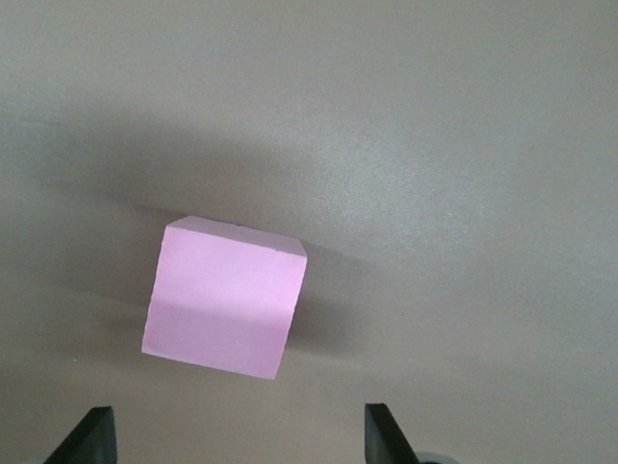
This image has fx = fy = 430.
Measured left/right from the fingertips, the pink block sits 7 millimeters left.
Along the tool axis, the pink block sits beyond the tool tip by 28 millimeters.
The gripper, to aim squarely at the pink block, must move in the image up.
